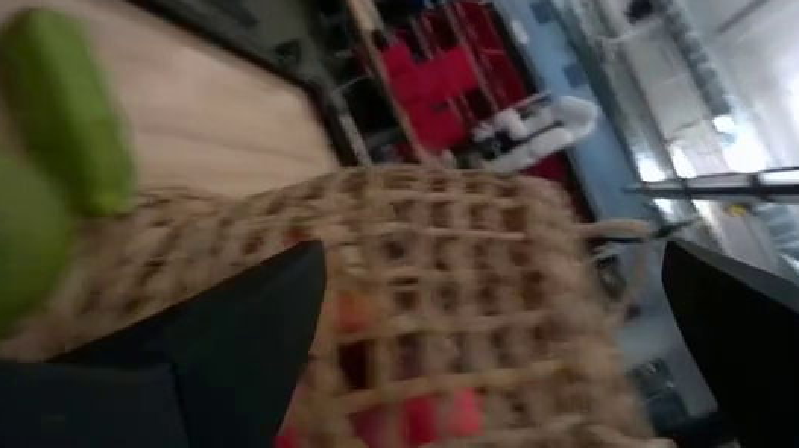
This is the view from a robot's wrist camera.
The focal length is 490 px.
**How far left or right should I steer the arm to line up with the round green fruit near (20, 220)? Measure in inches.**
6.3 in to the left.

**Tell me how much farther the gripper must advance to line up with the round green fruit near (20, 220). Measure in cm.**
5.5 cm.

